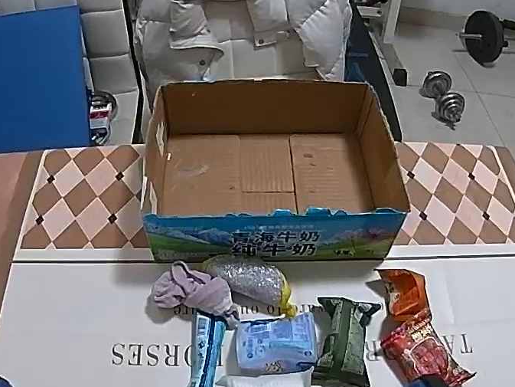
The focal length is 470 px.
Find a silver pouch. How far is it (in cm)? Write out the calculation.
Position in the image: (249, 277)
Opposite edges: (216, 257), (291, 300)
Span in the image = √((291 − 216)² + (300 − 257)²) = 86 px
Actual span ≈ 11.2 cm
Depth = focal length × actual span ÷ span in the image = 470 × 11.2 ÷ 86 = 61.2 cm
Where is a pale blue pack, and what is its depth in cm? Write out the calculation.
Position in the image: (275, 342)
Opposite edges: (234, 352), (318, 340)
Span in the image = √((318 − 234)² + (352 − 340)²) = 85 px
Actual span ≈ 10.1 cm
Depth = focal length × actual span ÷ span in the image = 470 × 10.1 ÷ 85 = 55.8 cm
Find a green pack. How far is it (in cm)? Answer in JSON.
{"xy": [344, 344], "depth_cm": 53.0}
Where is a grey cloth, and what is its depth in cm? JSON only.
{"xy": [193, 293], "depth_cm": 58.3}
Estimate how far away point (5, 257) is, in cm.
66.9
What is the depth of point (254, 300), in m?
0.615
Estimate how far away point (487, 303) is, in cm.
59.4
